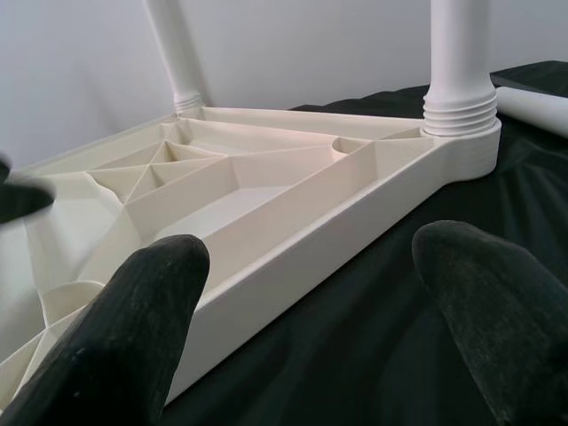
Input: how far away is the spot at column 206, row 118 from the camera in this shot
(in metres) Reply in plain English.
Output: From the viewpoint of this photo, the spot at column 206, row 118 is 0.604 m away.
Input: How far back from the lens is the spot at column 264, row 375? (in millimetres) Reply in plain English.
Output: From where the picture was taken, the spot at column 264, row 375 is about 180 mm away.
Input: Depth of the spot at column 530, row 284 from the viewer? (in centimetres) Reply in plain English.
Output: The camera sees the spot at column 530, row 284 at a depth of 6.3 cm.
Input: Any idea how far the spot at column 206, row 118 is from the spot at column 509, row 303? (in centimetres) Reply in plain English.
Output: The distance from the spot at column 206, row 118 to the spot at column 509, row 303 is 59.0 cm.
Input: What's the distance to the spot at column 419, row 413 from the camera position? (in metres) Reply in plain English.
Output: Relative to the camera, the spot at column 419, row 413 sits at a depth of 0.152 m.
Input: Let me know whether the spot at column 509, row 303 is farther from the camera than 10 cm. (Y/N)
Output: N
